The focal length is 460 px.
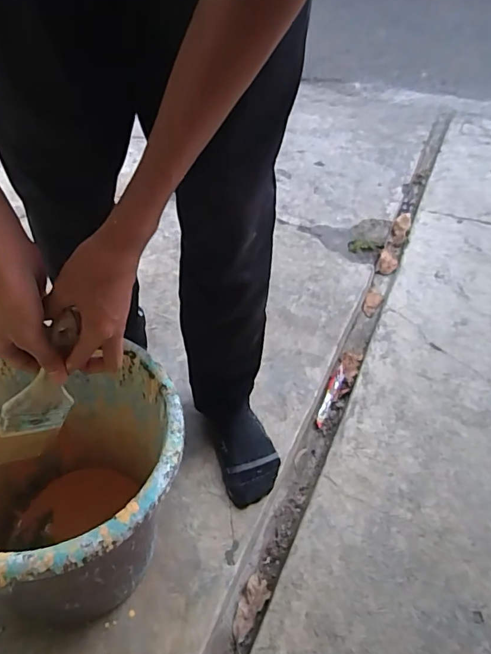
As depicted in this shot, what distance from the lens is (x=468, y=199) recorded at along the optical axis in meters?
1.599

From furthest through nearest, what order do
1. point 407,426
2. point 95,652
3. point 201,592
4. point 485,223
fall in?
point 485,223, point 407,426, point 201,592, point 95,652

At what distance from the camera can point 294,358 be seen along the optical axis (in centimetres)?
99.9

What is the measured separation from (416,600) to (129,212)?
71.9cm

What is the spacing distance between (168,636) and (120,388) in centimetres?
34.7

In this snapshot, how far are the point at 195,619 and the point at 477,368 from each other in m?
0.805

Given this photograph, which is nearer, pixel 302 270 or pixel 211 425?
pixel 211 425

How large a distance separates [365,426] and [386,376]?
0.475ft

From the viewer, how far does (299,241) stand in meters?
1.337

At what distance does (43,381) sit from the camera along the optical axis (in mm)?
441

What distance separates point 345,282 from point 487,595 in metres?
0.741

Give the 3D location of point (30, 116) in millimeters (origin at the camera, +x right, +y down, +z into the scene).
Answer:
(-207, -201, 436)

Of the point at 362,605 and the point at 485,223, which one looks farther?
the point at 485,223

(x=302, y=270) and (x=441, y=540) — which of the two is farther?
(x=302, y=270)

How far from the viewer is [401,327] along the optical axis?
1131mm

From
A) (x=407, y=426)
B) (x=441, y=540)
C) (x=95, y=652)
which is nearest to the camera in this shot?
(x=95, y=652)

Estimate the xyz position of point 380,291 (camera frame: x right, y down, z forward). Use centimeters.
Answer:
(36.7, -9.4, 129.5)

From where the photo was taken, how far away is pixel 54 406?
0.471 m

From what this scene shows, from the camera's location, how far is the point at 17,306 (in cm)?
35.8

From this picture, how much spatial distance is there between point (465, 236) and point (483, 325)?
0.401 m

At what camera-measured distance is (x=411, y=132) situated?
6.319ft

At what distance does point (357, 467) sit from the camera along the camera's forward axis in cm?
87.2

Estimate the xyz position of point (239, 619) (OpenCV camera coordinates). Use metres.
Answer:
(-0.011, 0.466, 0.703)
